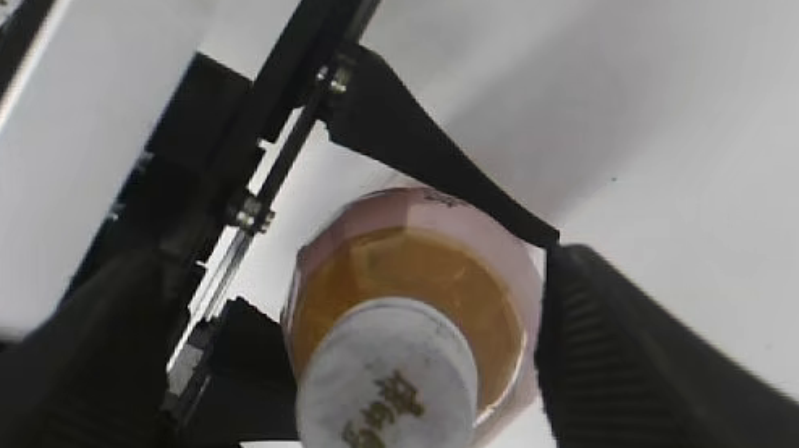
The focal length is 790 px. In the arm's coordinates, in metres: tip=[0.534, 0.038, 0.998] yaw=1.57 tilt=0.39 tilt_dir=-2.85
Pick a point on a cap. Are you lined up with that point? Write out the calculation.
Cap: at (384, 416)
Going straight down, the gripper lands at: (377, 251)
Gap right in the picture: about 0.004 m
Gap up in the picture: about -0.018 m
Picture right, in the arm's axes = (cos(yaw), sin(yaw)) = (cos(1.57), sin(1.57)) = (0.001, 1.000)
Picture up, in the arm's axes = (-sin(yaw), cos(yaw)) = (-1.000, 0.001)
Move = gap right * picture right + gap up * picture up = 0.004 * (0.001, 1.000) + (-0.018) * (-1.000, 0.001) = (0.018, 0.004) m
Target = tip + move = (0.534, 0.038) + (0.018, 0.004) = (0.552, 0.042) m
Length of the move = sqrt(0.018^2 + 0.004^2) = 0.018 m
Lined up (within 0.02 m)? 0.018 < 0.02, so yes
